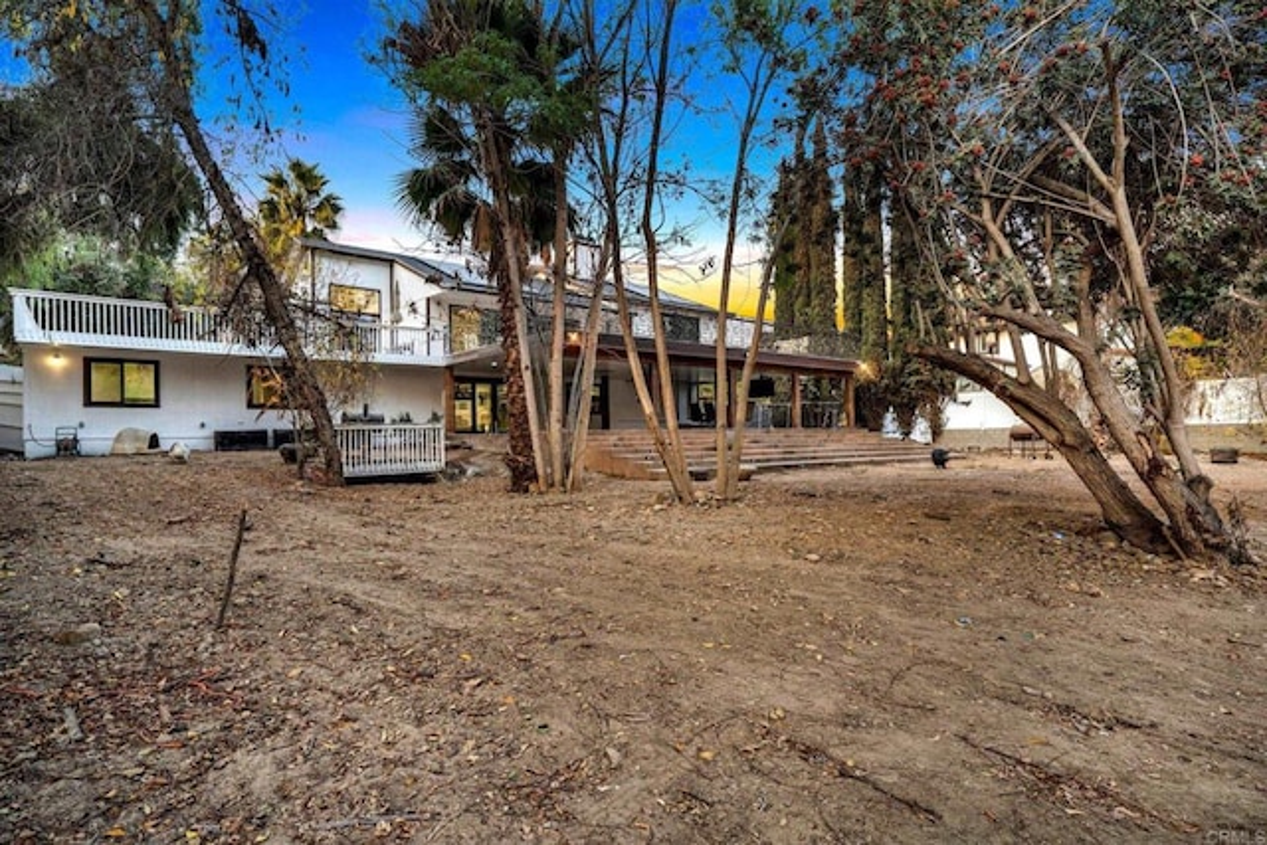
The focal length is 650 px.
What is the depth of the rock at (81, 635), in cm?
394.9
